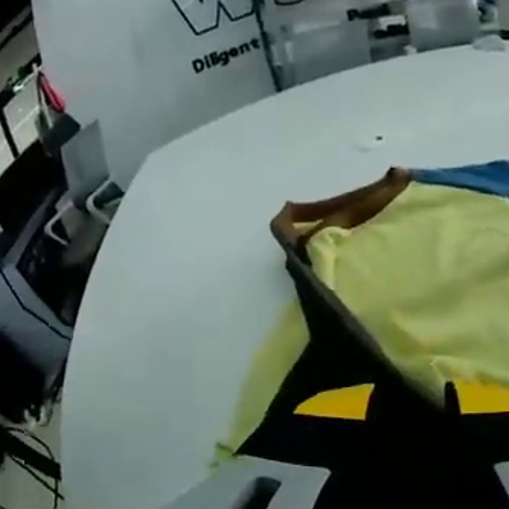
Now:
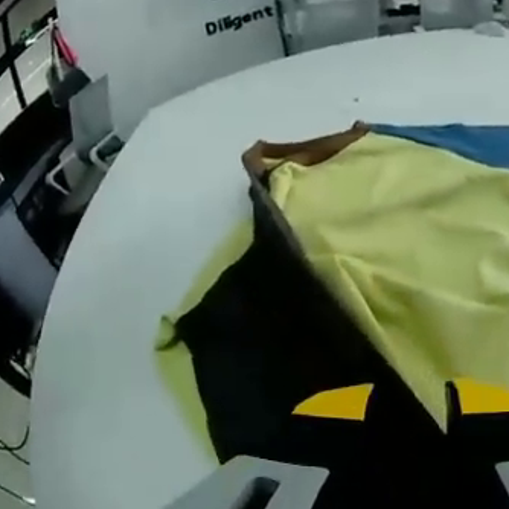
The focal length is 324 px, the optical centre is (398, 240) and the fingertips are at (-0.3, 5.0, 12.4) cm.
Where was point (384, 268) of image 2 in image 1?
[487, 364]
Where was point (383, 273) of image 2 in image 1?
[487, 371]
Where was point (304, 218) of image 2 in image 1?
[364, 301]
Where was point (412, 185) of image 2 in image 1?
[481, 246]
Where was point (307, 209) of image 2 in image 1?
[364, 287]
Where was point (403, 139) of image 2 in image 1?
[450, 187]
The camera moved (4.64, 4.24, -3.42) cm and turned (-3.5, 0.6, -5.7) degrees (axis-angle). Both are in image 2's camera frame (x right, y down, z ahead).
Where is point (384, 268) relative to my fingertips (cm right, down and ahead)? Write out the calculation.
In image 1: (487, 364)
Lens distortion: large, but it mostly cancels out here
With the camera's turn undone = (487, 364) rotated by (3.5, -0.6, 5.7) degrees = (470, 349)
Disparity in x = 470 - 384 = 86 px
Pixels from centre = 470 - 398 = 72 px
Depth = (focal length × move right - pixels from centre × move ahead) / disparity = (324 × 4.64 - 72 × (-3.42)) / 86 = (1503.36 - (-246.24)) / 86 = 1749.6 / 86 = 20.3 cm
Right of the camera = (x - centre x) × depth / focal length = (384 - 398) × 20.3 / 324 = -0.9 cm
Down from the camera = (y - centre y) × depth / focal length = (268 - 240) × 20.3 / 324 = 1.8 cm
Offset = (right, down, depth) - fingertips = (-0.9, 1.8, 20.3) - (-0.3, 5.0, 12.4) = (-0.6, -3.2, 7.9) cm
Between the fingers? no
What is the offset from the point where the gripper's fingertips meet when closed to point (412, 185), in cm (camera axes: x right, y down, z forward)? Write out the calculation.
In image 1: (481, 246)
Lens distortion: small
With the camera's turn undone = (481, 246) rotated by (3.5, -0.6, 5.7) degrees = (477, 234)
Disparity in x = 477 - 412 = 65 px
Pixels from centre = 477 - 398 = 79 px
Depth = (focal length × move right - pixels from centre × move ahead) / disparity = (324 × 4.64 - 79 × (-3.42)) / 65 = (1503.36 - (-270.18)) / 65 = 1773.54 / 65 = 27.3 cm
Right of the camera = (x - centre x) × depth / focal length = (412 - 398) × 27.3 / 324 = 1.2 cm
Down from the camera = (y - centre y) × depth / focal length = (185 - 240) × 27.3 / 324 = -4.6 cm
Offset = (right, down, depth) - fingertips = (1.2, -4.6, 27.3) - (-0.3, 5.0, 12.4) = (1.5, -9.6, 14.9) cm
Between the fingers? no
